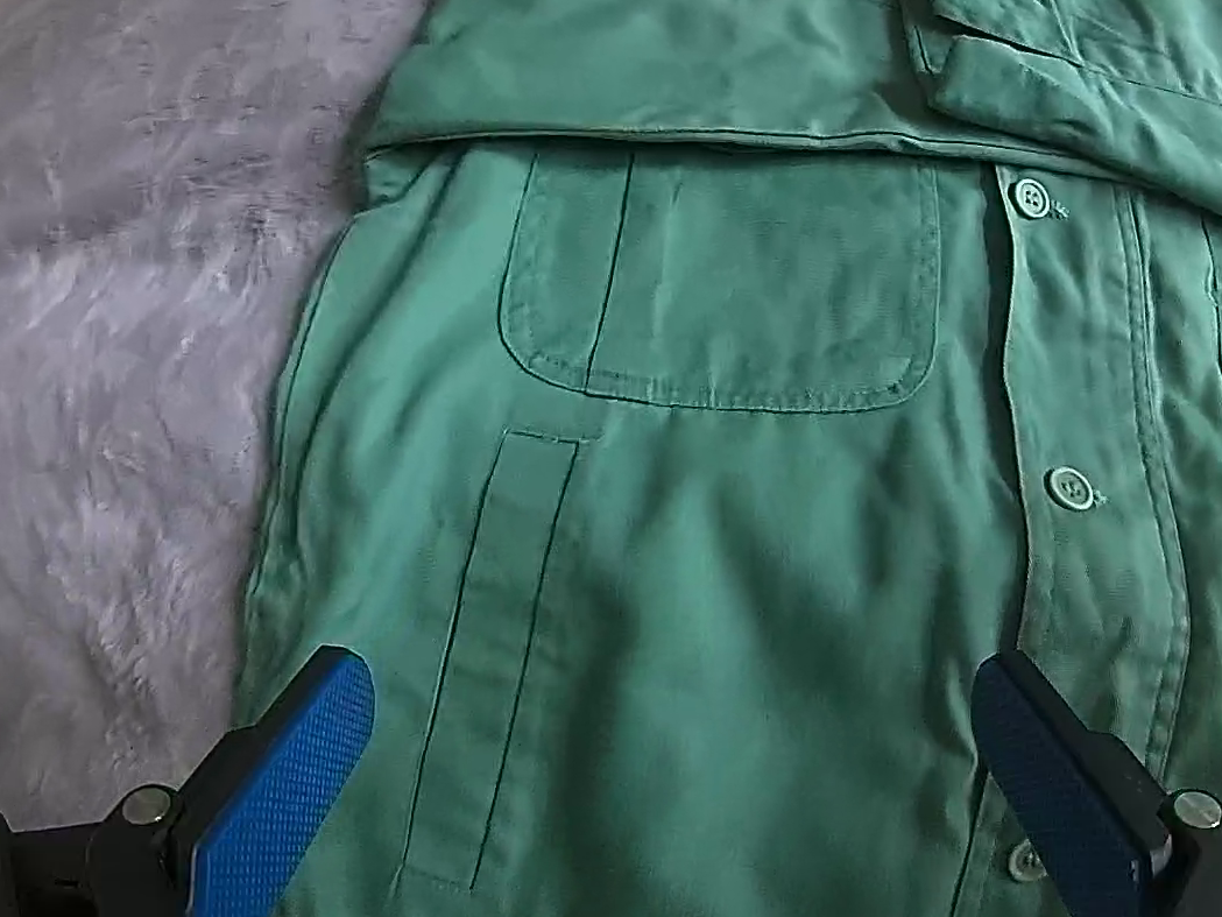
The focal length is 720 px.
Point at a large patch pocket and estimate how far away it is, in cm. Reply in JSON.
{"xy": [676, 279], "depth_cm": 19.9}
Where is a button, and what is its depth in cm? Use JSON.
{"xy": [1071, 488], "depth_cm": 16.7}
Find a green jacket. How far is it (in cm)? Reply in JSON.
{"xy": [890, 241], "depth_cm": 19.6}
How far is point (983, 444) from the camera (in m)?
0.174
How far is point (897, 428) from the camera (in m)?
0.178
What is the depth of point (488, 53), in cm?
20.6
